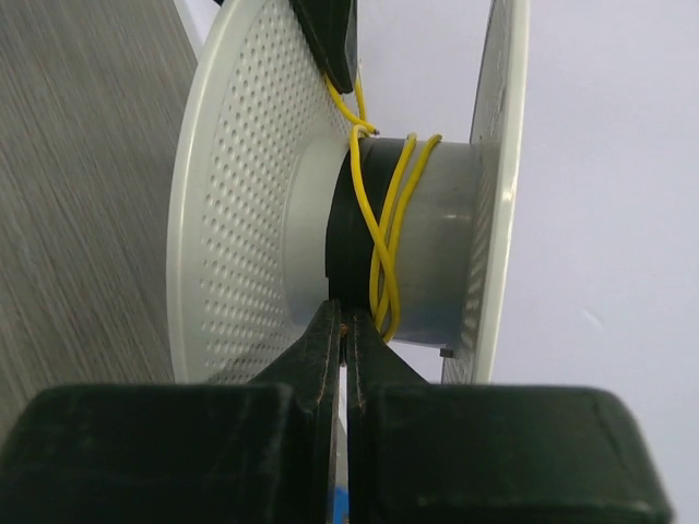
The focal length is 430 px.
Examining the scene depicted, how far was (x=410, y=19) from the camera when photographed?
0.33m

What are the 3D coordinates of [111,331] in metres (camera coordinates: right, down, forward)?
(-0.128, 0.037, 0.228)

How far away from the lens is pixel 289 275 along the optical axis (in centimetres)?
14.3

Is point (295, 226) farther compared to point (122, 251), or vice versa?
point (122, 251)

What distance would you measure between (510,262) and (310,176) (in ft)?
0.77

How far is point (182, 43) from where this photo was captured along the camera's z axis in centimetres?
36.3

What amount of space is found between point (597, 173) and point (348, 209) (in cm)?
24.0

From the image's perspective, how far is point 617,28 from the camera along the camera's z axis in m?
0.28

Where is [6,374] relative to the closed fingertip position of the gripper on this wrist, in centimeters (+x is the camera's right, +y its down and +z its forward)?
(-14.6, 3.1, 3.3)

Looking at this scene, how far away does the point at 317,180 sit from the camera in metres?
0.14

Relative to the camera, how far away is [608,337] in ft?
1.01

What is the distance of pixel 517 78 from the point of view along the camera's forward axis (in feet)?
0.27

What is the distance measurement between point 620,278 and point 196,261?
0.986ft

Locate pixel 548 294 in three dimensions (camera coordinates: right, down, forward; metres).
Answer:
(0.149, 0.025, 0.322)

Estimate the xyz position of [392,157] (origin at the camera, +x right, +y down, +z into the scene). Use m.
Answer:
(0.013, -0.033, 0.137)

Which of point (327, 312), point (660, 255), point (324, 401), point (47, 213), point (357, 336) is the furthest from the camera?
point (660, 255)

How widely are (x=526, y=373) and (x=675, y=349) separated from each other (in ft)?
0.33

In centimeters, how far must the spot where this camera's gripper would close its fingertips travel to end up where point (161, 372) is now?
14.9

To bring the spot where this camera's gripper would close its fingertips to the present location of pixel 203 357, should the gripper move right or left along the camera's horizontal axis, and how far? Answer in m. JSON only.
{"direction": "left", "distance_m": 0.037}

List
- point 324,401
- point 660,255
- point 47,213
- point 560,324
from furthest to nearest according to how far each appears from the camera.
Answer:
point 560,324, point 660,255, point 47,213, point 324,401

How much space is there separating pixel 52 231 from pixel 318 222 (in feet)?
0.54

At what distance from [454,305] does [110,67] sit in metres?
0.29

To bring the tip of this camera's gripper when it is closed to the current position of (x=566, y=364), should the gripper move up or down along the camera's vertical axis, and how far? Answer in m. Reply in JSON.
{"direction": "down", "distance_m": 0.060}

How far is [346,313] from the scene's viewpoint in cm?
13.4

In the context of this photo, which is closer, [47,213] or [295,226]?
[295,226]

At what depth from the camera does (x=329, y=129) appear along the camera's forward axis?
0.16 meters
